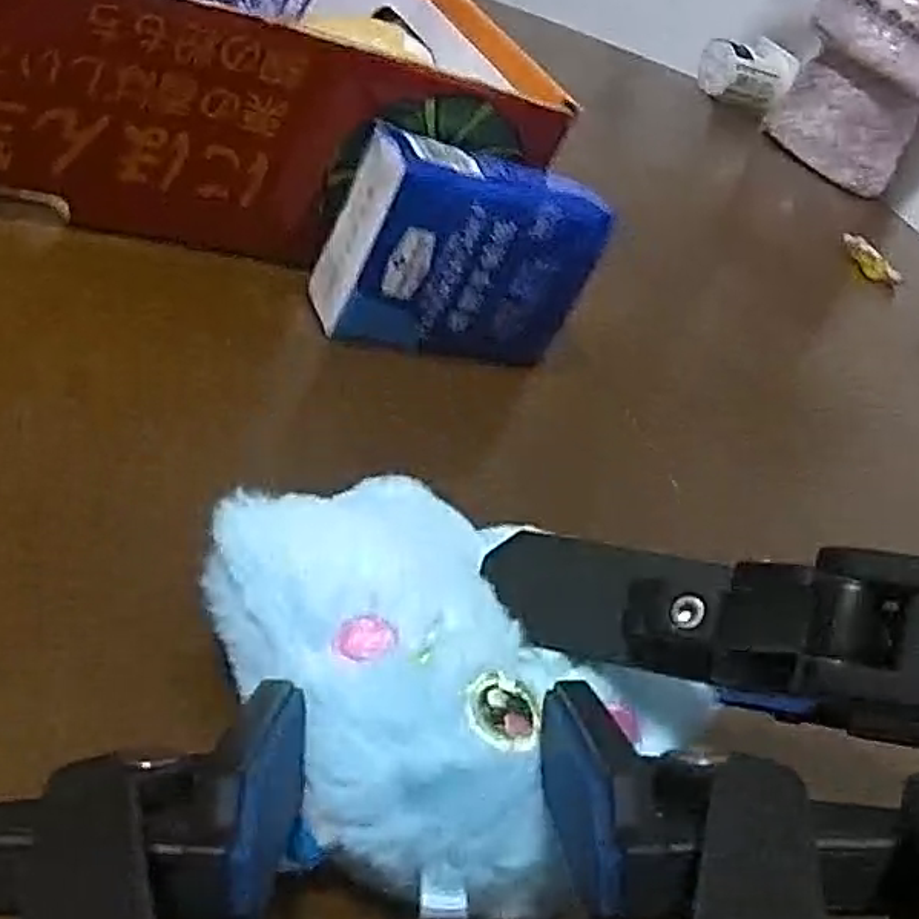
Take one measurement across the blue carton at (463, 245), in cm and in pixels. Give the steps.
Physical size ≈ 5.8 cm
Opposite edges: (431, 355), (489, 157)
Size in the image = sqrt((489 - 431)^2 + (355 - 157)^2) = 206 px
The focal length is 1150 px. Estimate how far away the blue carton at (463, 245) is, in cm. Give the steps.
Depth = focal length * physical size / size in the image = 1150 * 5.8 / 206 = 32.4 cm
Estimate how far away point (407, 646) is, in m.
0.163
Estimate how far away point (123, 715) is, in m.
0.181
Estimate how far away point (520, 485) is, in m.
0.291
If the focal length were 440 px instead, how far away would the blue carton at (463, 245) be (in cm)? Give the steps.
Depth = focal length * physical size / size in the image = 440 * 5.8 / 206 = 12.4 cm
